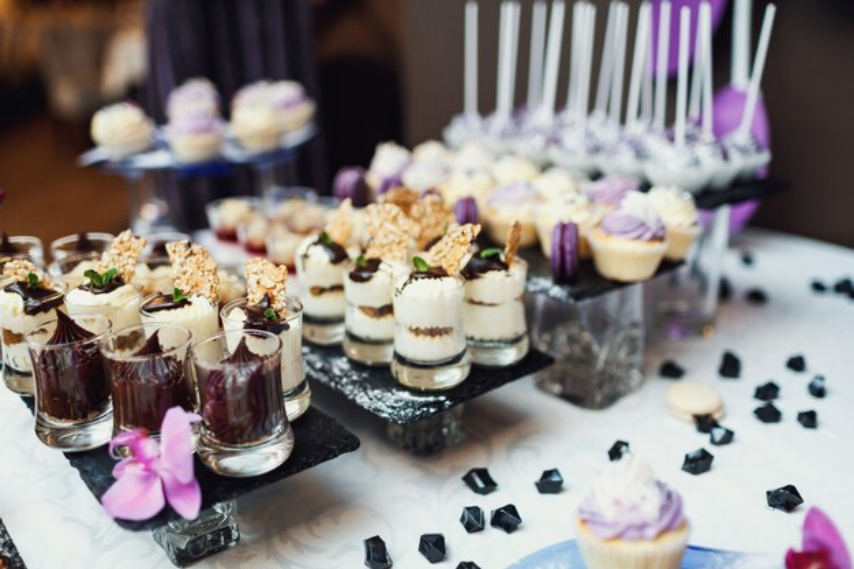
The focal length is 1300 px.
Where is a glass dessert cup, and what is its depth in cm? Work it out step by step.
Location: (242, 403)
Edges: (235, 330), (248, 475)
Apparent size = sqrt((248 - 235)^2 + (475 - 330)^2) = 146 px
True size ≈ 7.8 cm
Distance = focal length * true size / apparent size = 1300 * 7.8 / 146 = 69.5 cm
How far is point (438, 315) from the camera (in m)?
0.77
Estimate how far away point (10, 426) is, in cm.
84.0
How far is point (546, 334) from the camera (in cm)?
95.8
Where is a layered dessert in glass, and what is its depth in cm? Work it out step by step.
Location: (273, 321)
Edges: (250, 259), (303, 412)
Apparent size = sqrt((303 - 250)^2 + (412 - 259)^2) = 162 px
True size ≈ 9.2 cm
Distance = focal length * true size / apparent size = 1300 * 9.2 / 162 = 73.8 cm
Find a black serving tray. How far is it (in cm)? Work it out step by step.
Location: (217, 487)
Edges: (89, 487), (356, 444)
Apparent size = sqrt((356 - 89)^2 + (487 - 444)^2) = 270 px
True size ≈ 14.9 cm
Distance = focal length * true size / apparent size = 1300 * 14.9 / 270 = 71.7 cm
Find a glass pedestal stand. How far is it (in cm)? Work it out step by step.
Location: (692, 285)
Edges: (666, 339), (729, 206)
Apparent size = sqrt((729 - 666)^2 + (339 - 206)^2) = 147 px
True size ≈ 11.7 cm
Distance = focal length * true size / apparent size = 1300 * 11.7 / 147 = 103.5 cm
